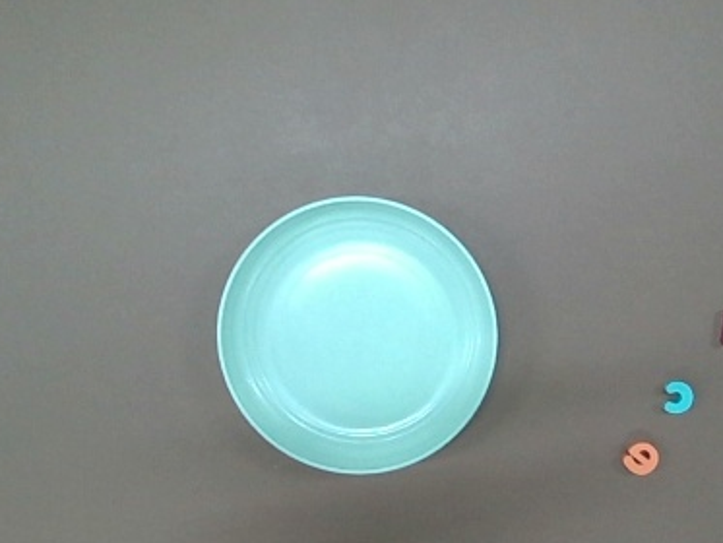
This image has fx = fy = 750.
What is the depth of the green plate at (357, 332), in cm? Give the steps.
Real span ≈ 19.8 cm
Edges: (258, 236), (457, 434)
Apparent span = √((457 − 258)² + (434 − 236)²) = 281 px
Distance = focal length × real span ÷ apparent span = 750 × 19.8 ÷ 281 = 52.8 cm
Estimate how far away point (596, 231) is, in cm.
55.1
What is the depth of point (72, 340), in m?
0.55
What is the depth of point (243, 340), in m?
0.54
